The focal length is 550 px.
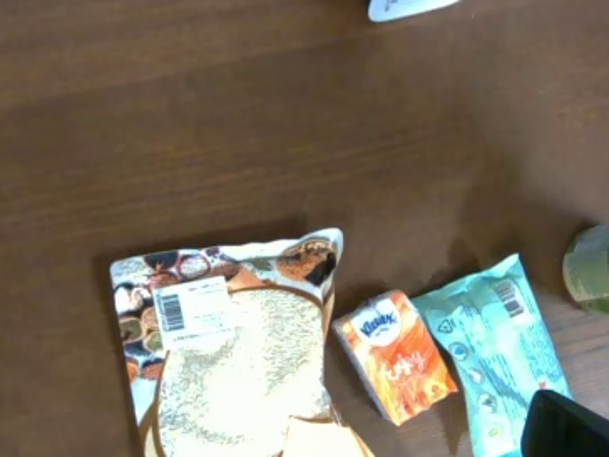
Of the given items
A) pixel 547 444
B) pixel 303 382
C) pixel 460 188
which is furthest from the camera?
pixel 460 188

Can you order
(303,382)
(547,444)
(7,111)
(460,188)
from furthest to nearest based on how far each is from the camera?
(460,188) > (7,111) > (303,382) > (547,444)

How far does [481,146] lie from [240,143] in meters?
0.183

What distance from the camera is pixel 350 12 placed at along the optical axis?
42.5 centimetres

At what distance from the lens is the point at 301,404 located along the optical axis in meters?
0.340

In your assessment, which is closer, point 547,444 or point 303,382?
point 547,444

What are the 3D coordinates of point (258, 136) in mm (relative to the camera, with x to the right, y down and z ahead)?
(-34, -67, 394)

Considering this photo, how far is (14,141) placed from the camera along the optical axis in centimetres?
36.1

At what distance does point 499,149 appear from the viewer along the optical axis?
0.426 meters

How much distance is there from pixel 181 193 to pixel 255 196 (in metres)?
0.052

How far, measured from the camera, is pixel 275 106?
1.311 feet

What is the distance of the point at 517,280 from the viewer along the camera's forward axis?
37.8 cm

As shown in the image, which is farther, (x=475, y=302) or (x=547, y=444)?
(x=475, y=302)

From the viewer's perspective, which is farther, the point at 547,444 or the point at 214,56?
the point at 214,56

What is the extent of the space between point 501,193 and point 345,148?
0.122 metres

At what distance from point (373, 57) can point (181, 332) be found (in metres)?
0.249

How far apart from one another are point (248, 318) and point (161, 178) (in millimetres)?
116

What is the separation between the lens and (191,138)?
15.12 inches

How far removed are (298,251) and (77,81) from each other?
0.199m

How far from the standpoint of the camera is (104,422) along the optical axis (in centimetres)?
34.0

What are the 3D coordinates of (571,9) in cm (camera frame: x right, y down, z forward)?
(21.7, -17.9, 46.1)

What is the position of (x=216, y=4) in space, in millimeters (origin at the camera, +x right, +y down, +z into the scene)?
(-67, -169, 406)

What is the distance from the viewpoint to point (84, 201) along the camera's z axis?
36.2cm
